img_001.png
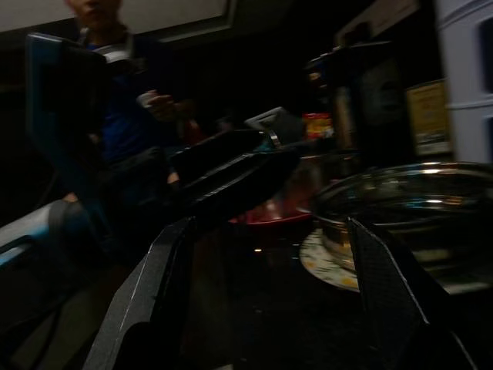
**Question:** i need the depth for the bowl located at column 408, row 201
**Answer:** About 12.8 inches.

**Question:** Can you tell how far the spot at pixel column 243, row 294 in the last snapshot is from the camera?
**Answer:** About 11.6 inches.

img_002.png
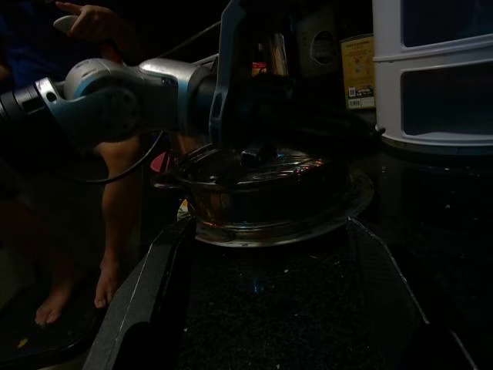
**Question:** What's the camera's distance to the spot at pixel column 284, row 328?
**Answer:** About 6.7 inches.

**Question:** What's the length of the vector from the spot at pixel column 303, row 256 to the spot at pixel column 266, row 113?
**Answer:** About 4.1 inches.

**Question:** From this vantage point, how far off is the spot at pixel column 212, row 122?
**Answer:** About 8.5 inches.

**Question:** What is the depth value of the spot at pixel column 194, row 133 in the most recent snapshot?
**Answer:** About 9.7 inches.

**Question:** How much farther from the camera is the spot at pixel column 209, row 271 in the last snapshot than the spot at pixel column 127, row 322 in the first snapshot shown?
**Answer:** 6.6 inches.

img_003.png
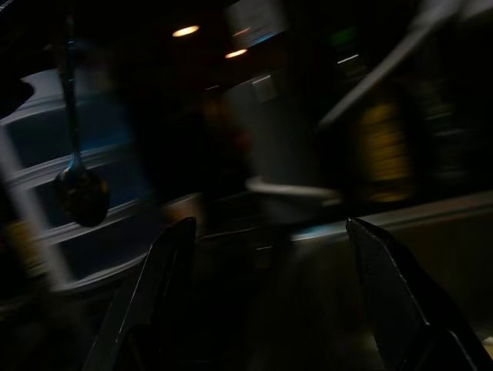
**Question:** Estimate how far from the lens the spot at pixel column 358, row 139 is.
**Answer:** About 19.1 inches.

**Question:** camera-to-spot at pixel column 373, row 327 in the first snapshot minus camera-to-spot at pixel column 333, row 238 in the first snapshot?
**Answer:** About -7.9 inches.

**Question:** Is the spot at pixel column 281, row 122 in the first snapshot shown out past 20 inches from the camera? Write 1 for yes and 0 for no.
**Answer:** 1

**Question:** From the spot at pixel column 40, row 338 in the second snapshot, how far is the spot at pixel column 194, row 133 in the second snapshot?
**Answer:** About 40.1 inches.

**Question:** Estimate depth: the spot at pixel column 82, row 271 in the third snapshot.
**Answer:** About 21.5 inches.

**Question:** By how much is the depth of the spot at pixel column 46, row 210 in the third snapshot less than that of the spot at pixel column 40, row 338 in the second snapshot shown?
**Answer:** 15.3 inches.

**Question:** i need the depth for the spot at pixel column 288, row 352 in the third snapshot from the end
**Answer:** About 8.1 inches.

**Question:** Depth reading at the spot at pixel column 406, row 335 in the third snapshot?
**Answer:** About 2.7 inches.

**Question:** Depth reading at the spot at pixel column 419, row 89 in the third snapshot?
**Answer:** About 17.6 inches.

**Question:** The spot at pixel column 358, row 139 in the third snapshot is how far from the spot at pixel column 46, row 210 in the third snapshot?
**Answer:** About 20.7 inches.

